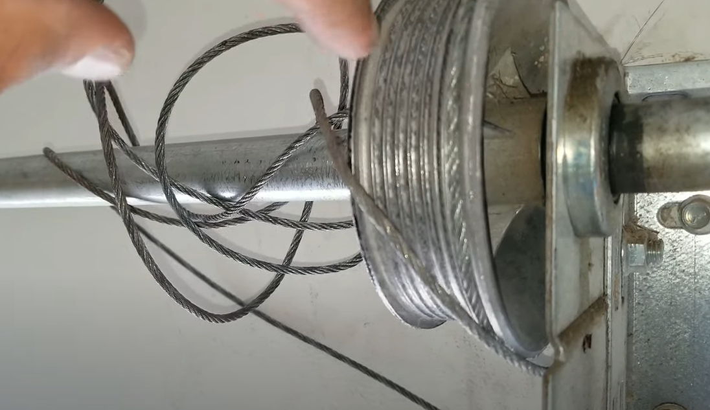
Let me know the depth of the nut at 642,248. Answer in centimetres. Return JSON.

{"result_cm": 24.5}

Find the distance between point 683,4 and the nut at 642,248. Answer in centimetres. Return JSON.

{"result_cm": 10.7}

How far away from the viewer does point 221,184 sit? Answer in centimetres. Return JSON.

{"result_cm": 26.5}

which one closer to camera, point 683,4 or point 525,223? Return JSON.

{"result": "point 525,223"}

I'm wondering how far point 525,223 is from point 382,176. Answer in centimetres. Return JSON.

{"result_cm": 4.7}

